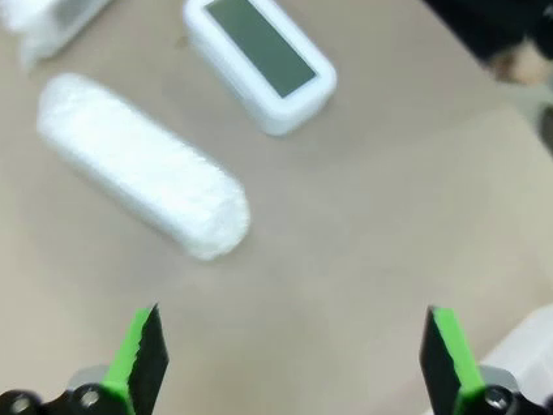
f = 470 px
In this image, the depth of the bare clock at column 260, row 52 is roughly 371 mm.
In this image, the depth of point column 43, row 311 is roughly 351 mm.
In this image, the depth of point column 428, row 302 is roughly 395 mm.
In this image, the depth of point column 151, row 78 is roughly 403 mm.
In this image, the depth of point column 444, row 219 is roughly 412 mm.
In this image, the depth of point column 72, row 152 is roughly 308 mm.
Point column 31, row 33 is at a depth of 338 mm.
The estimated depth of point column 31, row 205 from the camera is 366 mm.
